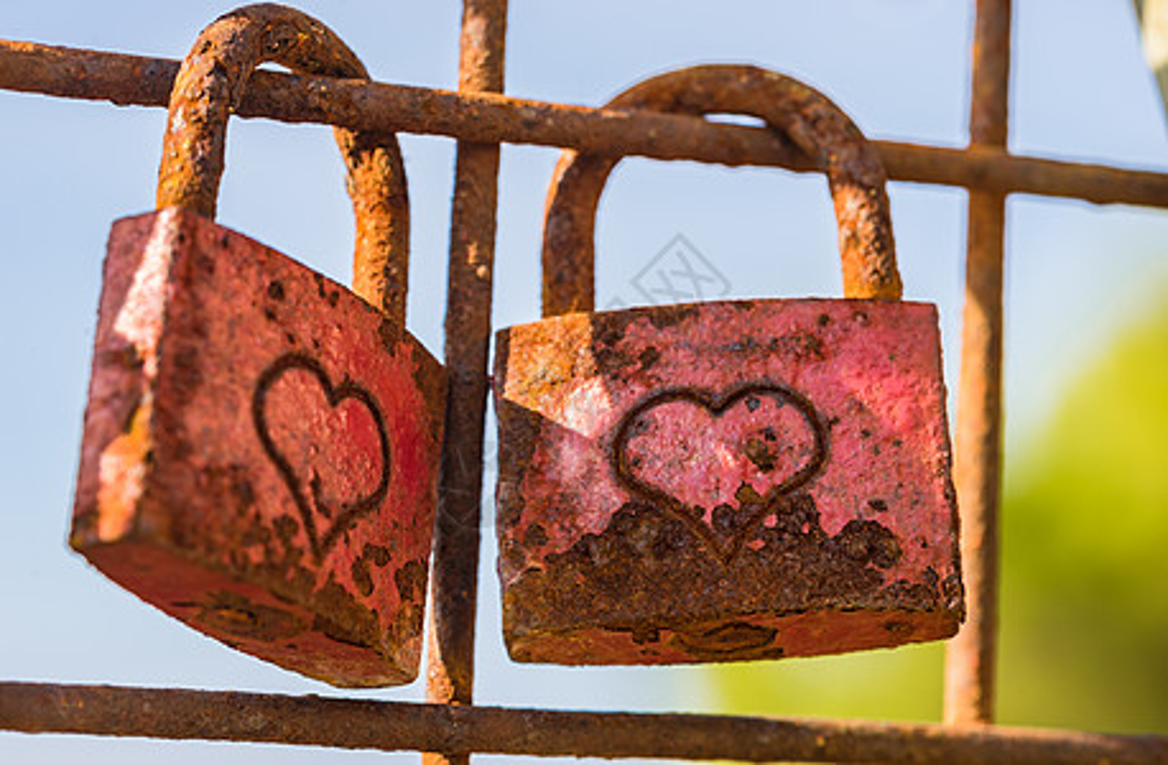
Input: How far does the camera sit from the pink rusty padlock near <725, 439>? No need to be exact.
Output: about 0.22 m
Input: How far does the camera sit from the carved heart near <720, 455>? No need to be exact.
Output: about 0.22 m
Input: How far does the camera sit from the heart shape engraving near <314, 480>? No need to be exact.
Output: about 0.20 m
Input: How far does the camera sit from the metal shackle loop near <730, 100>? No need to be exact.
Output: about 0.24 m
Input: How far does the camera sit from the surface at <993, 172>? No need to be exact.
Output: about 0.25 m
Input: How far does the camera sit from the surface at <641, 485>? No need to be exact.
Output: about 0.22 m
